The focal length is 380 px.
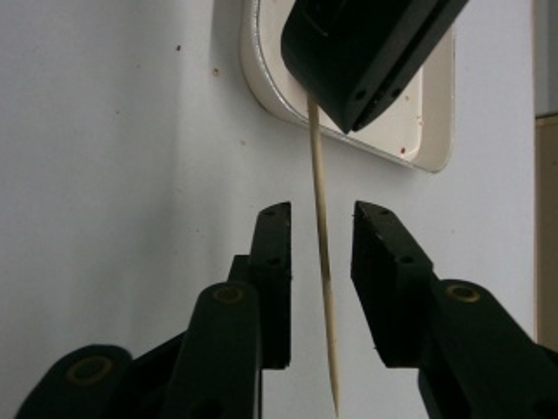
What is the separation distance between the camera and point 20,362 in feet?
0.311

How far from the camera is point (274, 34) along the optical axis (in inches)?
6.00

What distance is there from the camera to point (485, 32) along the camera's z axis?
322 millimetres

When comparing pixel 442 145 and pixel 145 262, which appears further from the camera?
pixel 442 145

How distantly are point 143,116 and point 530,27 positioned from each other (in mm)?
474

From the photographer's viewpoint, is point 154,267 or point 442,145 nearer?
point 154,267

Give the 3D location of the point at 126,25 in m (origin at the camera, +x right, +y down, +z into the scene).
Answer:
(-0.046, -0.056, 0.116)

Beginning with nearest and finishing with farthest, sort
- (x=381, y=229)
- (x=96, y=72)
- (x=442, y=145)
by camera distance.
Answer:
(x=381, y=229)
(x=96, y=72)
(x=442, y=145)

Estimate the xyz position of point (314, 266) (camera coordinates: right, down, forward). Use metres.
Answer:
(0.016, 0.025, 0.167)

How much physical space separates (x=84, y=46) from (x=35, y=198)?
0.045 m

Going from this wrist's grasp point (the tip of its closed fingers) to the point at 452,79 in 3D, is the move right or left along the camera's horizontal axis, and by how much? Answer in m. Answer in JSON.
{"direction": "right", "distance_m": 0.093}

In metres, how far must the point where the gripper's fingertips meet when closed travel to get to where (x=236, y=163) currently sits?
0.047

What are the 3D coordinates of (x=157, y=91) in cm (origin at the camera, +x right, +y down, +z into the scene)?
(-3.9, -3.7, 12.2)

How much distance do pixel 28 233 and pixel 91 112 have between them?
0.037 m

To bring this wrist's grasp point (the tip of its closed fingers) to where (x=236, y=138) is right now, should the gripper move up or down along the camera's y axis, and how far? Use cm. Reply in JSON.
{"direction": "up", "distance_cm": 3.3}

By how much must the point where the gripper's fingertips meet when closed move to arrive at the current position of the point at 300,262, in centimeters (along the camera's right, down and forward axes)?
(-0.3, 1.6, 4.9)

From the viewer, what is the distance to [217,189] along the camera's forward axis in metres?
0.135

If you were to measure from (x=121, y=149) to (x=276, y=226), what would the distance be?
0.058 meters

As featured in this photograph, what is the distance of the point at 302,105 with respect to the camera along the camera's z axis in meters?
0.161

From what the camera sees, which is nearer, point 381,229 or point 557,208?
point 381,229

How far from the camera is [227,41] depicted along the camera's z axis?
140 millimetres

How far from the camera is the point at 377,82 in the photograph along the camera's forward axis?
73mm

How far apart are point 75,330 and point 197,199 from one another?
52 millimetres

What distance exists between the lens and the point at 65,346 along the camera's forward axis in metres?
0.101

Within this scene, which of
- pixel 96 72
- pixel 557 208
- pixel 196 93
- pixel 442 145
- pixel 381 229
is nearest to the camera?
pixel 381 229

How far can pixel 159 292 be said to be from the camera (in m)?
0.119
